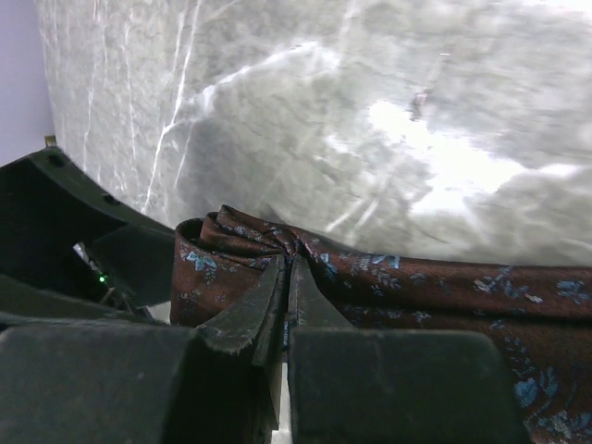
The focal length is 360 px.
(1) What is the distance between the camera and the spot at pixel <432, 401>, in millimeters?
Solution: 29 millimeters
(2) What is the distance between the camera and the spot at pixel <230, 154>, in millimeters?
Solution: 188 millimeters
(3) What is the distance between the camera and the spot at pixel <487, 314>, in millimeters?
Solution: 102 millimeters
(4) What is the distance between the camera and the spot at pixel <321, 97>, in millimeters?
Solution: 133 millimeters
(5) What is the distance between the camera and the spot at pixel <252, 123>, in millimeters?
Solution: 168 millimeters
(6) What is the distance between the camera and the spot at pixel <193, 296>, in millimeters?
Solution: 156 millimeters
